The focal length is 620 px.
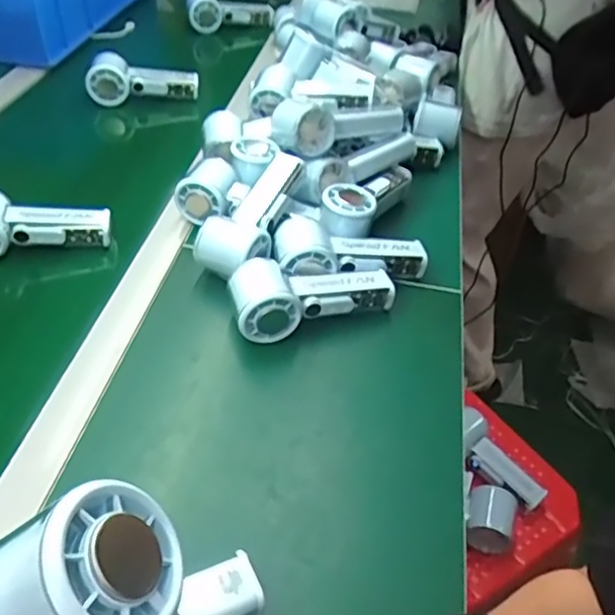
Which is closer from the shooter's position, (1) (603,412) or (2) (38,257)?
(2) (38,257)

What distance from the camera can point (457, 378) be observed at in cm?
59.7

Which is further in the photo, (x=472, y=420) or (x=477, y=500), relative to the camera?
(x=472, y=420)

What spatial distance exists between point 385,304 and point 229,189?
0.219m

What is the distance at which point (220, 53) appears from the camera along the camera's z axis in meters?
1.250

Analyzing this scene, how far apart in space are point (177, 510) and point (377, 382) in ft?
0.706

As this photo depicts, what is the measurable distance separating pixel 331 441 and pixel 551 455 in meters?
1.112

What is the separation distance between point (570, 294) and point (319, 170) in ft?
4.047

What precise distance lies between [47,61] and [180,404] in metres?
0.740

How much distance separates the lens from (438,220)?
33.49 inches

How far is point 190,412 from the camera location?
0.510 meters

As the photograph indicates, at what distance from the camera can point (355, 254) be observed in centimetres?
62.5

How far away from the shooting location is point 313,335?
572 mm

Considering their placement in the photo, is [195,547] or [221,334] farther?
[221,334]

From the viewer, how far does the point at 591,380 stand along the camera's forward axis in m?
1.599

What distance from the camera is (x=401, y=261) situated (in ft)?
2.113

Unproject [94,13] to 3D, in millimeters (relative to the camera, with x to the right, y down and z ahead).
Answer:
(-379, -523, 1102)

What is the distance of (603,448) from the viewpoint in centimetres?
144.7

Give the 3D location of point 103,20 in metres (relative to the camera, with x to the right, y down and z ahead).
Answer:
(-0.371, -0.523, 1.128)

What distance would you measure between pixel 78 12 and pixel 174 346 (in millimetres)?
781

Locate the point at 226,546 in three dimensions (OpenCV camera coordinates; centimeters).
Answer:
(-5.7, 16.8, 43.5)

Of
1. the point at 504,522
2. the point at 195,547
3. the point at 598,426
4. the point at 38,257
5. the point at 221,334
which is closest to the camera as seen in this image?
the point at 195,547

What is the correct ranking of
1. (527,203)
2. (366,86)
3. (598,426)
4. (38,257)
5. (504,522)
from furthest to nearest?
(598,426)
(527,203)
(366,86)
(504,522)
(38,257)
